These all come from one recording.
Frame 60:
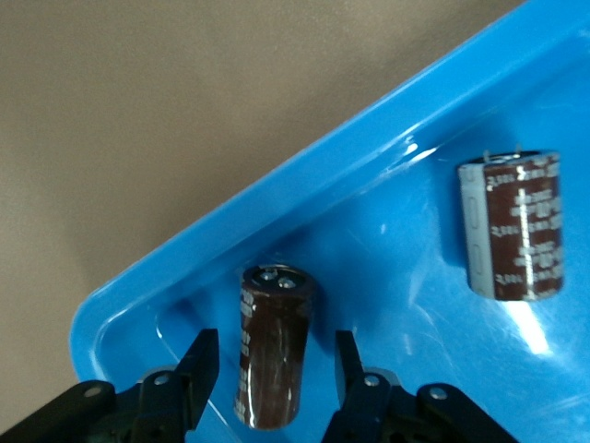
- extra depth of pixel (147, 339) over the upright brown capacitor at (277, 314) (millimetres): 37
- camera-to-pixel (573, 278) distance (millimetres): 138
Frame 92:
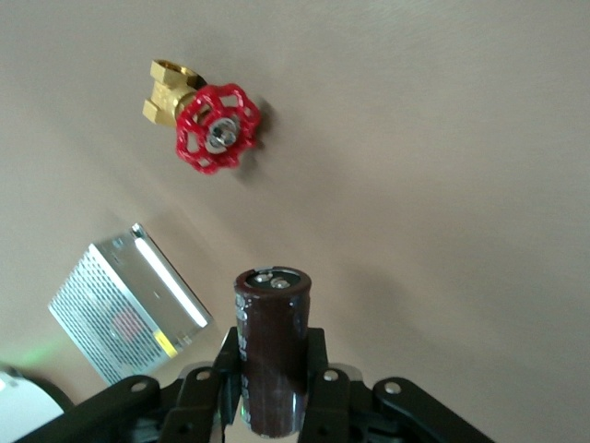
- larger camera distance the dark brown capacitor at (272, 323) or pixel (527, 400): pixel (527, 400)
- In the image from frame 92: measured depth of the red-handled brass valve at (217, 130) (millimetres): 189
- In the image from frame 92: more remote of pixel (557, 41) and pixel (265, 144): pixel (265, 144)
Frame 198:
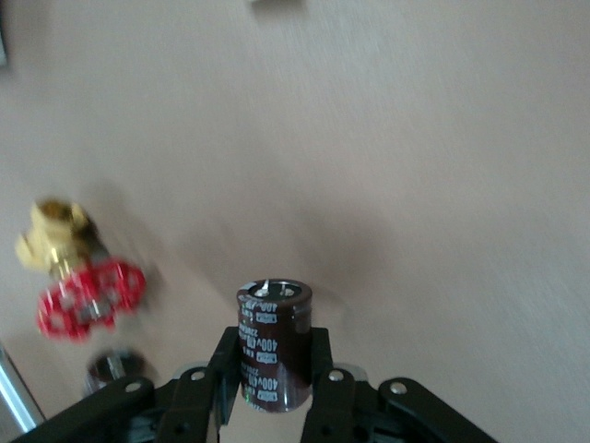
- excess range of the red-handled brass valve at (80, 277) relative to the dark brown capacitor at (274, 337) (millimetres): 33
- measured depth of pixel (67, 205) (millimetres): 203
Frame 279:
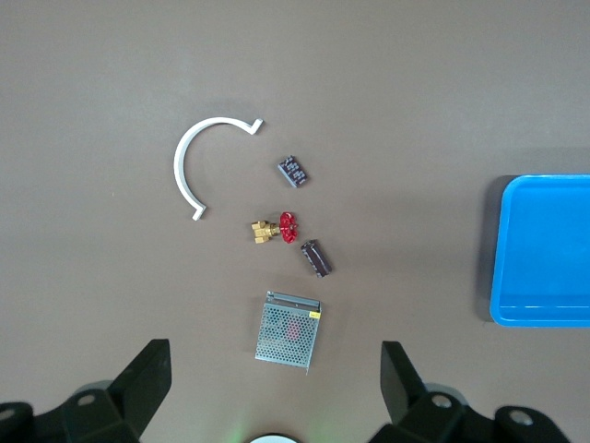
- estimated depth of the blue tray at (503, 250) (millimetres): 589
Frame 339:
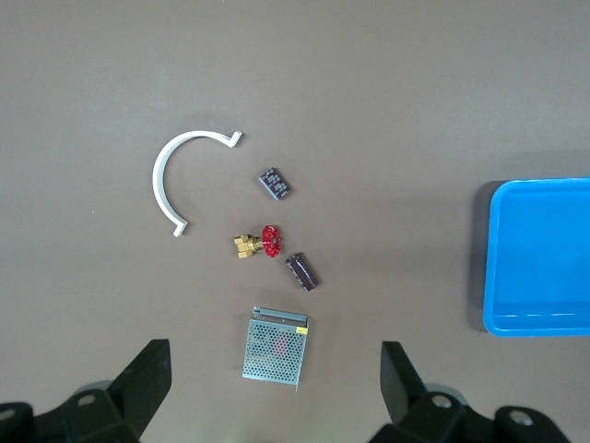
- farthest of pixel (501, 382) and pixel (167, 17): pixel (501, 382)
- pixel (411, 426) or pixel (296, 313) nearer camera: pixel (411, 426)
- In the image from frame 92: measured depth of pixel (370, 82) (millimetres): 181
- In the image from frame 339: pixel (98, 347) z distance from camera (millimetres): 653
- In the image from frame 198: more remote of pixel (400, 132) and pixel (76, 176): pixel (76, 176)
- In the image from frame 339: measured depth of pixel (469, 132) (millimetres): 569
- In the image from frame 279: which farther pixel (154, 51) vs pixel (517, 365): pixel (517, 365)
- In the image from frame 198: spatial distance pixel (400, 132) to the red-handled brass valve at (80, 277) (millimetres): 158
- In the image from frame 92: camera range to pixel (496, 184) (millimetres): 172
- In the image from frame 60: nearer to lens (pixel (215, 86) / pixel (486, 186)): pixel (486, 186)
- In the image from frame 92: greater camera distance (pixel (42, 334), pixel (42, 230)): pixel (42, 334)
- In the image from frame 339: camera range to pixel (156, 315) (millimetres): 639
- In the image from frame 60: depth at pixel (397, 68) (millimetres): 132
